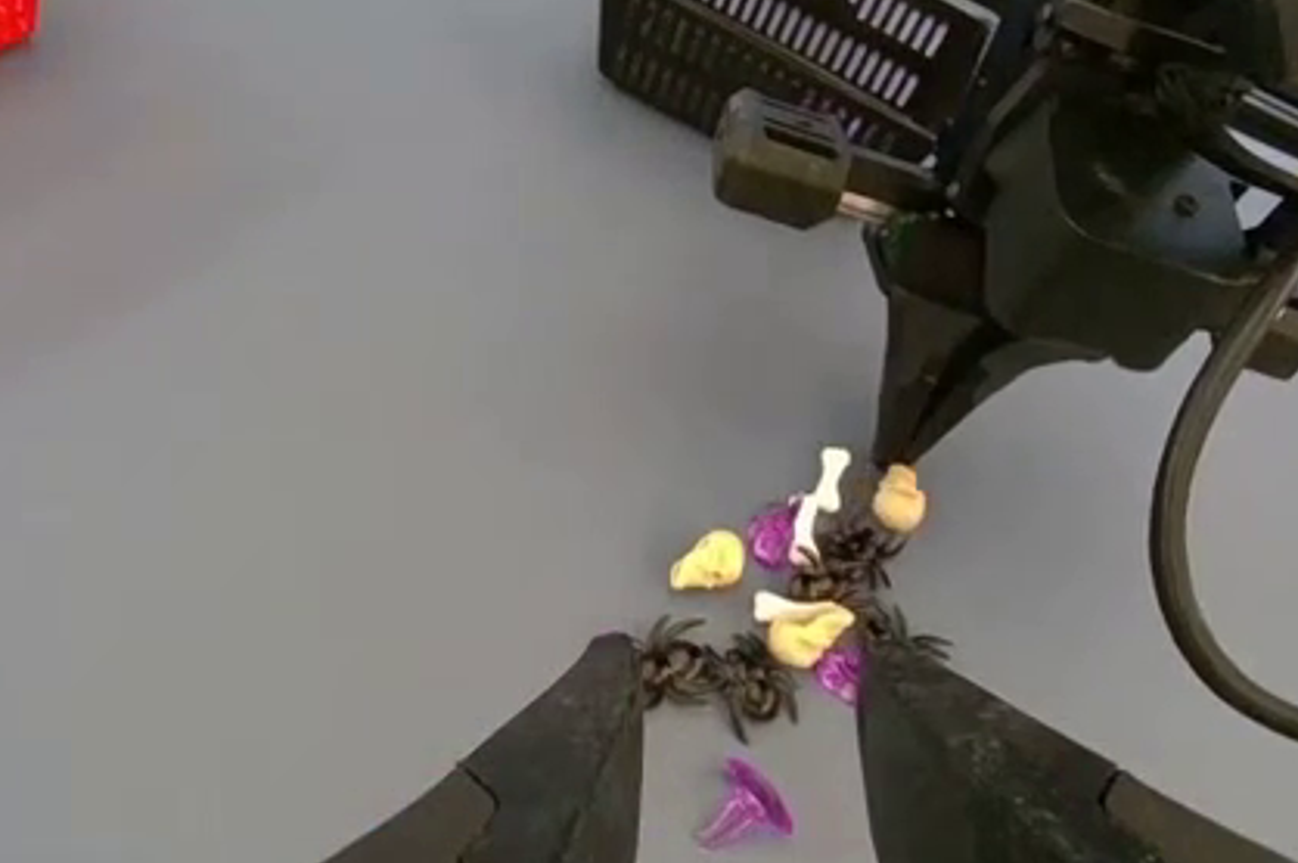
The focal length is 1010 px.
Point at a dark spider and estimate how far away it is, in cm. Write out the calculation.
Location: (675, 662)
Endpoints: (668, 618), (683, 707)
Span in the image = √((683 − 668)² + (707 − 618)²) = 90 px
Real span ≈ 2.6 cm
Depth = focal length × real span / span in the image = 1010 × 2.6 / 90 = 29.2 cm
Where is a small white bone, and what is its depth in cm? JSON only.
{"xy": [821, 501], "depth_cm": 32.5}
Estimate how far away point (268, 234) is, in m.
0.322
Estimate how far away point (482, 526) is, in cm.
28.7
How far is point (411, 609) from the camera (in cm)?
26.7
